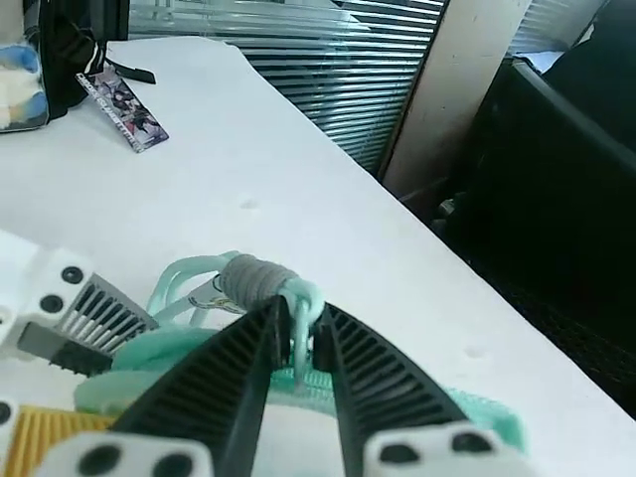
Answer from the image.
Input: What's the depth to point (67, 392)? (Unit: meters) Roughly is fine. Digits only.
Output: 0.29
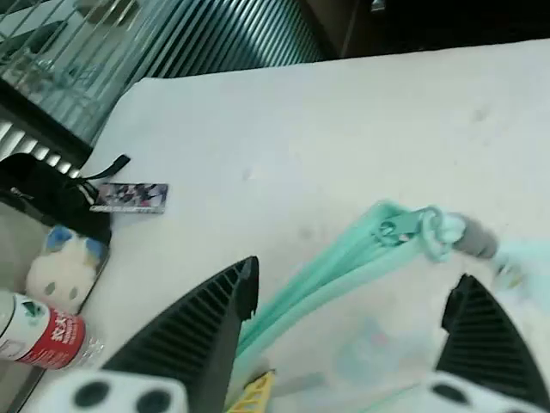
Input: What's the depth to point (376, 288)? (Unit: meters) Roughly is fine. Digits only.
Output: 0.36
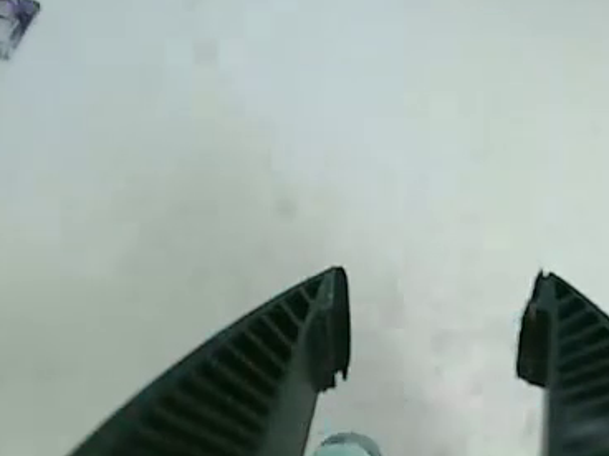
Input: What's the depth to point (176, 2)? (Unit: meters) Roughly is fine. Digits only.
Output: 0.48
